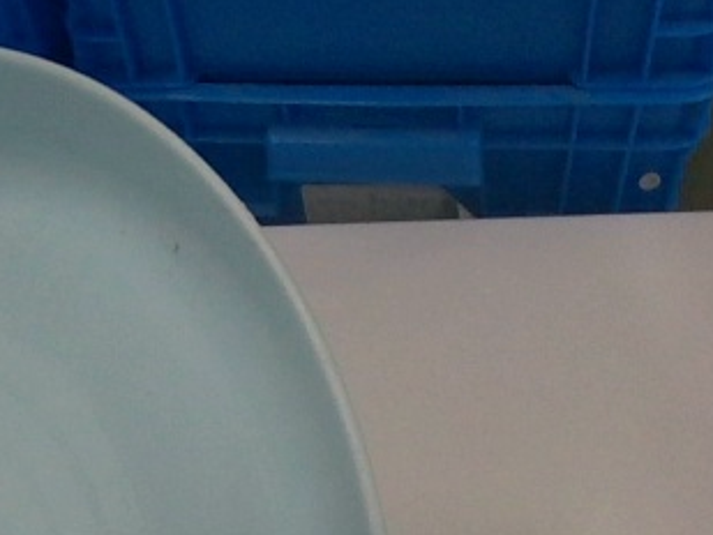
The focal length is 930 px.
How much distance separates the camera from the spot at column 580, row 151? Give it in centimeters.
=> Approximately 45.9 cm.
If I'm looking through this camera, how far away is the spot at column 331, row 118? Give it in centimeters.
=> Looks like 45.4 cm.
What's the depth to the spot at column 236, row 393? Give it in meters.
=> 0.113 m from the camera.
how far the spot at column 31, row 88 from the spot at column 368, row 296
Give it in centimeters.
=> About 30.0 cm.
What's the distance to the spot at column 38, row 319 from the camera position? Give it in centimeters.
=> It's 12.8 cm away.
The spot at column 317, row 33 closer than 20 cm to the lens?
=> no
